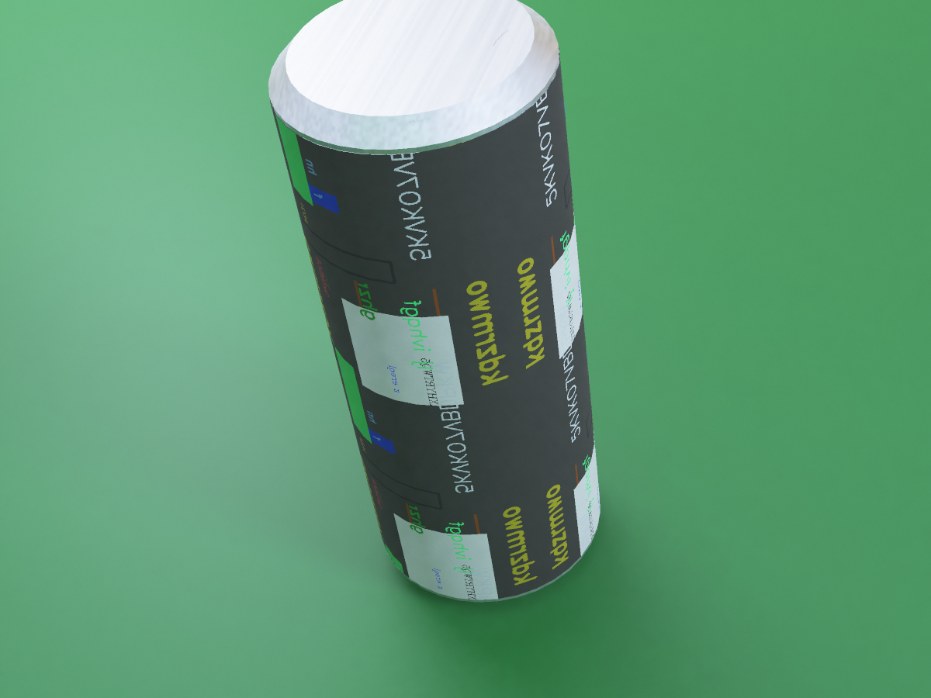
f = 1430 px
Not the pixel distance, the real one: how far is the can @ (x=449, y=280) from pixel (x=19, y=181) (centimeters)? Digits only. 26.8
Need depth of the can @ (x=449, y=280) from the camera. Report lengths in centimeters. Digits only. 26.0
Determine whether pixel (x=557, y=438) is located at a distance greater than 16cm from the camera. yes
